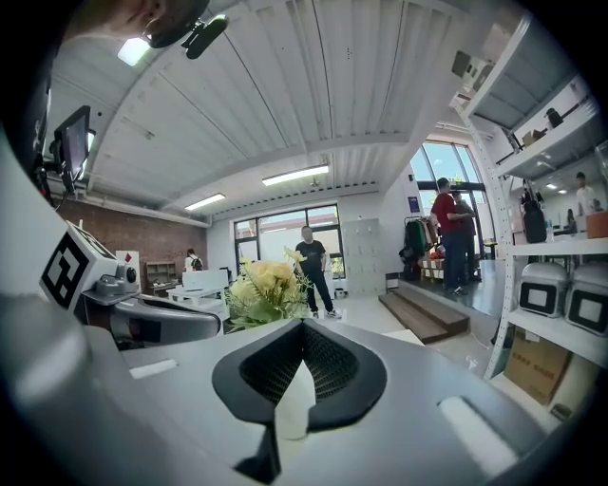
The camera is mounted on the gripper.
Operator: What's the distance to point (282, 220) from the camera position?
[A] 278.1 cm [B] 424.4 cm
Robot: B
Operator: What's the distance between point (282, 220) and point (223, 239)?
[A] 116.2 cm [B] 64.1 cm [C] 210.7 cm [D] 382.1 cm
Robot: C
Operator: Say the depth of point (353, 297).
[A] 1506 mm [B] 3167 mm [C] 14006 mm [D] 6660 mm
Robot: B
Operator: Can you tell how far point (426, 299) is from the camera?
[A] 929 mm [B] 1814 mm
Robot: B
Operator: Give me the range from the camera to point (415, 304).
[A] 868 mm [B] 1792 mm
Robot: B
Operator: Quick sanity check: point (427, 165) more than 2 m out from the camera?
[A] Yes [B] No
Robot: A
